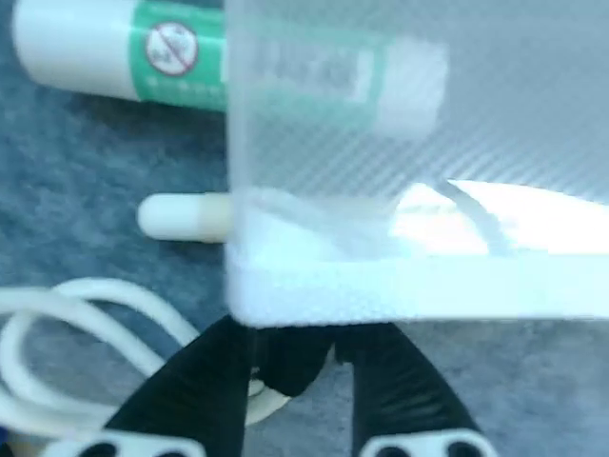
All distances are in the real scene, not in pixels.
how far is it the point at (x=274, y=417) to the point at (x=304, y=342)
approximately 3.3 cm

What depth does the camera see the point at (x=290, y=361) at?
approximately 11.0 cm

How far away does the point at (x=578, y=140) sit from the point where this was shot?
approximately 9.0 cm

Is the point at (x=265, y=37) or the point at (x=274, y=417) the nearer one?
the point at (x=265, y=37)

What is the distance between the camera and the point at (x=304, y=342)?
approximately 10.9 cm

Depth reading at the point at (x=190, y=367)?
approximately 9.4 cm

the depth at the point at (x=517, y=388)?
approximately 12.1 cm

